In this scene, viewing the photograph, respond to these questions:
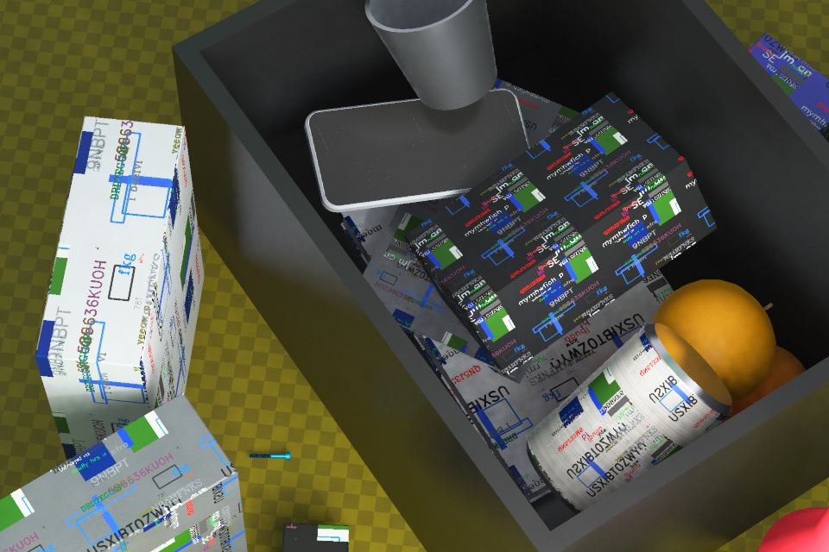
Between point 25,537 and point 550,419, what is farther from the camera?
point 550,419

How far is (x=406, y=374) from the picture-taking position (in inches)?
47.19

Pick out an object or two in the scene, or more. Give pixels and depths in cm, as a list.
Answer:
- phone [411, 149]: 134.7 cm
- cup [439, 49]: 129.9 cm

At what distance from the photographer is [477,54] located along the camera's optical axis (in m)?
1.318

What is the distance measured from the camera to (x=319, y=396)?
1419 mm

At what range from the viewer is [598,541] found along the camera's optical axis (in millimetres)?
1177

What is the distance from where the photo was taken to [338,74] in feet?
4.644

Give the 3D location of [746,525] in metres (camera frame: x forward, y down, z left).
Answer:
(1.375, 0.164, -0.218)

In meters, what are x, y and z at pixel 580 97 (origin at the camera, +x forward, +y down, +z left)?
(1.531, -0.131, -0.122)

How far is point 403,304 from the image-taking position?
141.7cm

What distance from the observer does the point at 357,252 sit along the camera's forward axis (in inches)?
58.05

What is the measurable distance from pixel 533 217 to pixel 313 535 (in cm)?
24.8

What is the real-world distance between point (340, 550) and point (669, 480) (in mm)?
258

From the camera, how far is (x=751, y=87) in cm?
129.5

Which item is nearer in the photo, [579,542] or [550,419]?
[579,542]

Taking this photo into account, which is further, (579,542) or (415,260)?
(415,260)

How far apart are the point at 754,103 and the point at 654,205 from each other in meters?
0.094

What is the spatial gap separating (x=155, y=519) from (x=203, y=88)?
0.885 ft
